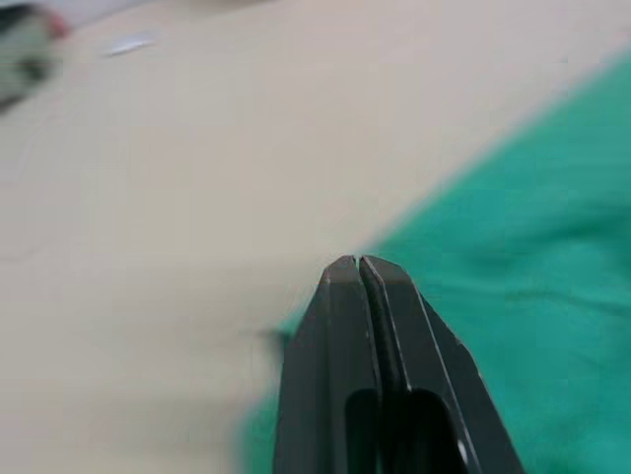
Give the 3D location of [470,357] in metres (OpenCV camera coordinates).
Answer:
(0.026, 0.020, 0.065)

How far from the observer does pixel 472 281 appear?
0.370 ft

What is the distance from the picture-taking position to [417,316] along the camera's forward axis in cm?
6.9

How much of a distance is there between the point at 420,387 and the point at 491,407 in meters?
0.011

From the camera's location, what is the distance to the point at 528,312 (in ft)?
0.342

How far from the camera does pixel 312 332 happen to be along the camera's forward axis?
0.225 ft

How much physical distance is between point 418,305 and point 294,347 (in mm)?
24

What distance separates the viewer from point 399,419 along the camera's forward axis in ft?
0.194

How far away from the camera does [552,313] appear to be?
0.103m

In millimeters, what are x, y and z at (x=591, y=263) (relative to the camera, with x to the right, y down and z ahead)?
(80, 7, 110)

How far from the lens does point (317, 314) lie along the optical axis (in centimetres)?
7.2

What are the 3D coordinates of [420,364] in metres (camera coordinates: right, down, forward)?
(0.017, 0.020, 0.060)

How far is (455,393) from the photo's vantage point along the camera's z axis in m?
0.058

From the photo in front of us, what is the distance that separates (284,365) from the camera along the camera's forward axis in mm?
66
